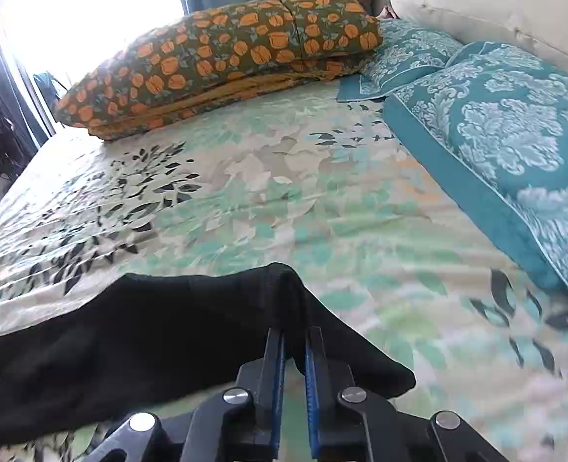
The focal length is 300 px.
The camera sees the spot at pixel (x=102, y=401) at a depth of 25 centimeters.
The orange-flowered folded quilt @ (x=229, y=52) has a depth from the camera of 68 centimeters.
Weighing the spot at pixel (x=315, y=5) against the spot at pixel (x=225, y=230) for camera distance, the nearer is the spot at pixel (x=225, y=230).
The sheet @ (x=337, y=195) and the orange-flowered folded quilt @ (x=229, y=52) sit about 53 centimeters from each other.
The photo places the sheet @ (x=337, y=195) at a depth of 43 centimeters.
